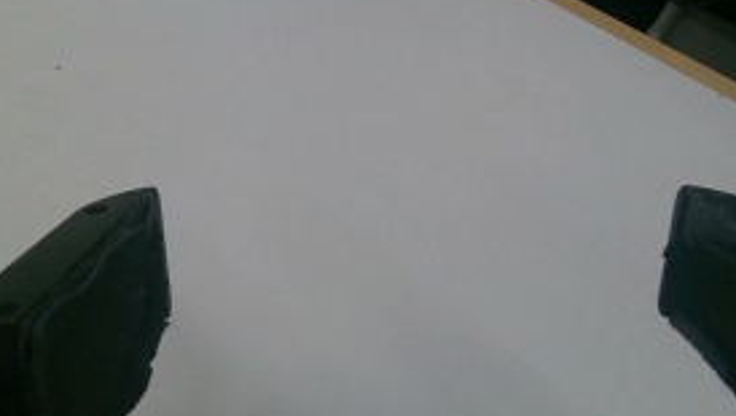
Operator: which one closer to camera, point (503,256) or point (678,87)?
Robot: Between point (678,87) and point (503,256), the nearer to the camera turns out to be point (503,256).
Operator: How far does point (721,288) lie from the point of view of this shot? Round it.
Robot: The camera is separated from point (721,288) by 8 centimeters.
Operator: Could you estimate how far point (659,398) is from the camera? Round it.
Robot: Measured from the camera, point (659,398) is 18 centimeters away.
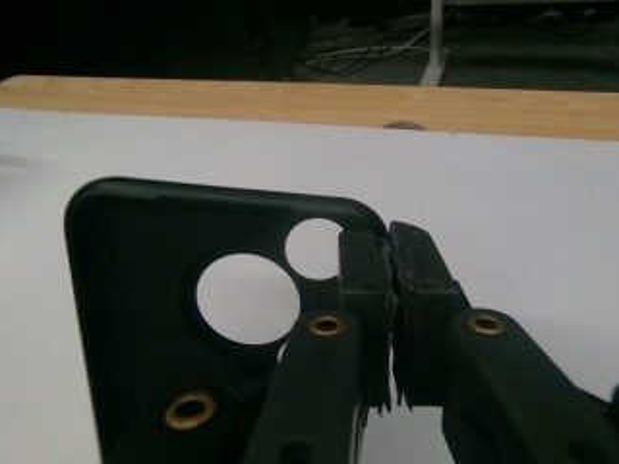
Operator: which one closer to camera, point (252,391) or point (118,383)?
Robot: Between point (118,383) and point (252,391), the nearer to the camera turns out to be point (252,391).
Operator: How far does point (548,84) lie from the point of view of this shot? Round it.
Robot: The camera is separated from point (548,84) by 142 centimeters.
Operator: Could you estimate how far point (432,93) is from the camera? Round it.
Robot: Measured from the camera, point (432,93) is 40 centimeters away.
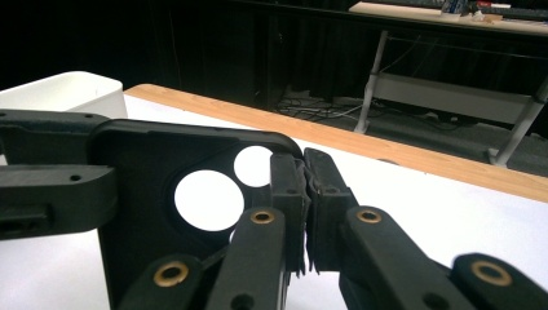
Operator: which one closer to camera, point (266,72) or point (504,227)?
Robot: Between point (504,227) and point (266,72), the nearer to the camera turns out to be point (504,227).
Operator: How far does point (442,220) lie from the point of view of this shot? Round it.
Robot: The camera is separated from point (442,220) by 31 centimeters.
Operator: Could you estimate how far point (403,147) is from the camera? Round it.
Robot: Measured from the camera, point (403,147) is 47 centimeters away.
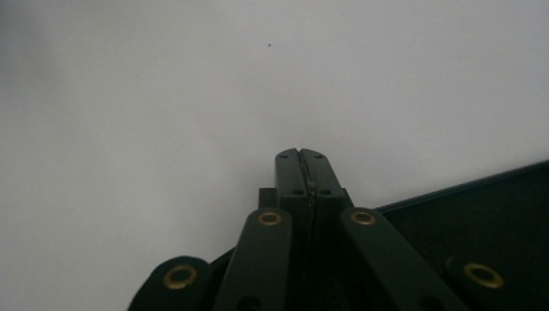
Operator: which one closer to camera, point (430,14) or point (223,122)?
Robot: Between point (223,122) and point (430,14), the nearer to the camera turns out to be point (223,122).
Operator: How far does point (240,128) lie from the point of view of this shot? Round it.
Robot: The camera is separated from point (240,128) by 13 centimeters.
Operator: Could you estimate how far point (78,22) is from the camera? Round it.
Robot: Measured from the camera, point (78,22) is 15 centimeters away.
